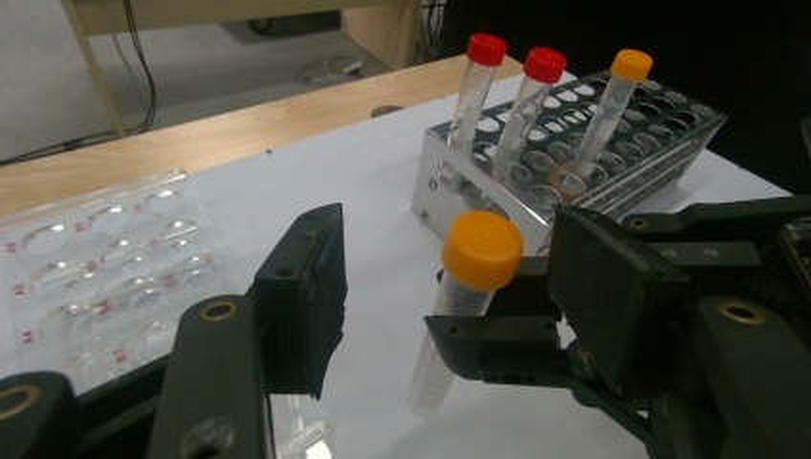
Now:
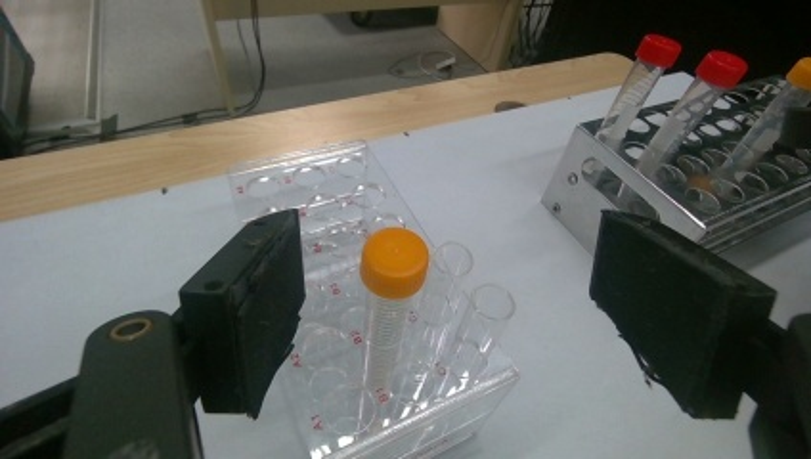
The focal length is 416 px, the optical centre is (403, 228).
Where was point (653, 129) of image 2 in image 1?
[501, 127]
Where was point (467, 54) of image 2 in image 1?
[373, 56]
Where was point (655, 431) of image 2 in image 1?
[521, 438]
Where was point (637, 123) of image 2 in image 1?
[487, 122]
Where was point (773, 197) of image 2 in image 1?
[613, 185]
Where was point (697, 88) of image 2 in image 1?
[529, 86]
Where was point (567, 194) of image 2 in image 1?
[431, 200]
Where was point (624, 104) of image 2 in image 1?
[469, 104]
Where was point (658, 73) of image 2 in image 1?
[491, 72]
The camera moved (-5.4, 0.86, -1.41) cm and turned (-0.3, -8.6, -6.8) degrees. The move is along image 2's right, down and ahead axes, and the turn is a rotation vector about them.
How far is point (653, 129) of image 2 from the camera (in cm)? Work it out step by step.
In image 1: (501, 127)
Lens distortion: small
Corrected for the turn = (501, 127) rotated by (0.3, 8.6, 6.8) degrees = (582, 136)
Parallax in x = 582 − 653 = -71 px
Pixels from centre = 582 − 403 = 179 px
Depth = (focal length × move right − pixels from centre × move ahead) / parallax = (416 × (-5.4) − 179 × (-1.41)) / (-71) = (-2246.4 − (-252.39)) / (-71) = -1994.01 / (-71) = 28.1 cm
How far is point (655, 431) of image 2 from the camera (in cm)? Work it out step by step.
In image 1: (521, 438)
Lens distortion: small
Corrected for the turn = (521, 438) rotated by (0.3, 8.6, 6.8) degrees = (564, 463)
Parallax in x = 564 − 655 = -91 px
Pixels from centre = 564 − 403 = 161 px
Depth = (focal length × move right − pixels from centre × move ahead) / parallax = (416 × (-5.4) − 161 × (-1.41)) / (-91) = (-2246.4 − (-227.01)) / (-91) = -2019.39 / (-91) = 22.2 cm
